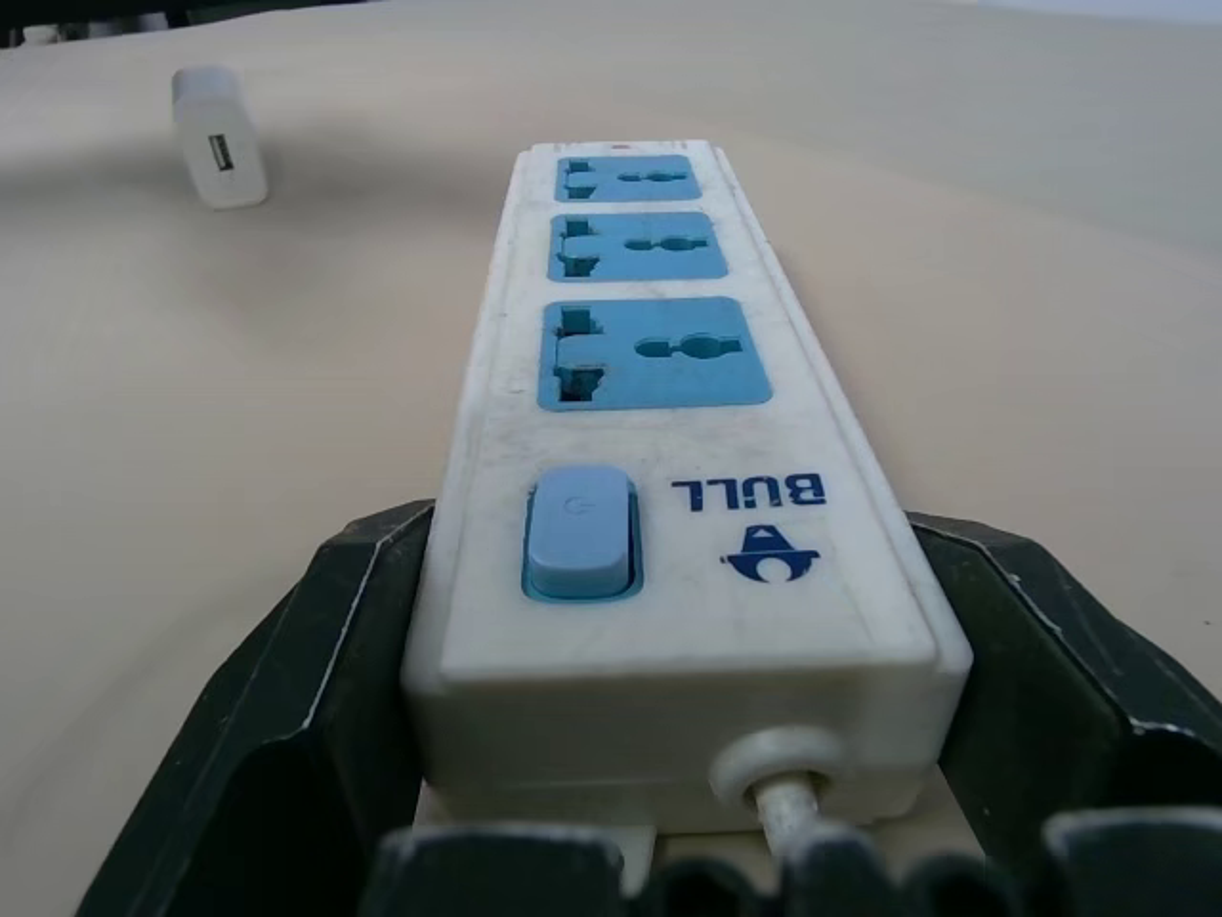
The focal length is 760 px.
(1) Is the blue switch positioned on the right or on the left of the white charger, as seen in the image?
Solution: right
(2) The blue switch stays put; to reach it, must the white charger move farther from the camera or closer to it?
Solution: closer
(3) The white charger stays where it is. Does the blue switch need to move up or down in the image to get there?
Solution: up
(4) In terms of width, is the blue switch smaller than 3 cm? Return a boolean.
Solution: True
